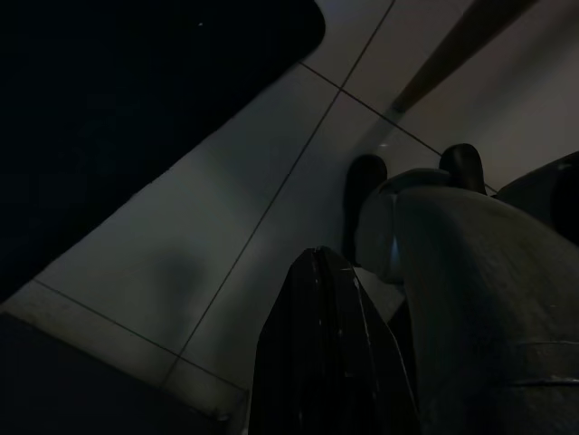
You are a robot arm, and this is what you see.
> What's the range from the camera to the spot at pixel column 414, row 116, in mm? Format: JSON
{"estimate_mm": 620}
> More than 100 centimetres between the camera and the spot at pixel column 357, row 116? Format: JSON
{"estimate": false}
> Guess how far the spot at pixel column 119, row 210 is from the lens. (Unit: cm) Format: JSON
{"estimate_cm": 66.2}
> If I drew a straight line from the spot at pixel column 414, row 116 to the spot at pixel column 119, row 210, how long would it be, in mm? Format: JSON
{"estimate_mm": 549}
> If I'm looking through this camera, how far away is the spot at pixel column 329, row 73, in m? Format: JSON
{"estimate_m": 0.603}
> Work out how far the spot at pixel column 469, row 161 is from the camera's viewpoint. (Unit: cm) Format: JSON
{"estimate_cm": 59.0}
